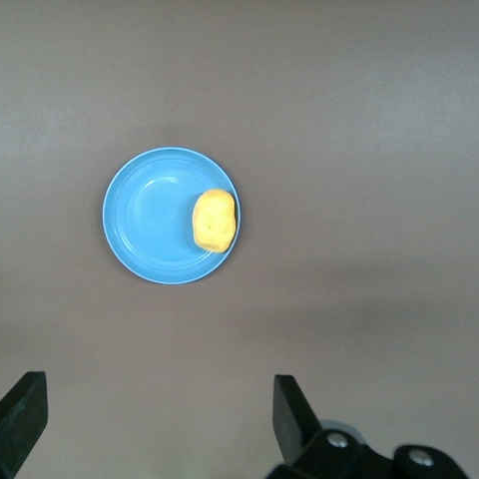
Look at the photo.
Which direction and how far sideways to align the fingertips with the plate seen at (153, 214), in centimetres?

Left by 3.9 centimetres

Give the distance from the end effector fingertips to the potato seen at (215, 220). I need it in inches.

15.0 inches

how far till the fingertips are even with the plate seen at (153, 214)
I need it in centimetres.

42.4 centimetres

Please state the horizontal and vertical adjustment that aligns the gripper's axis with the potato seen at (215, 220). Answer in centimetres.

Right by 5.0 centimetres, then up by 4.5 centimetres

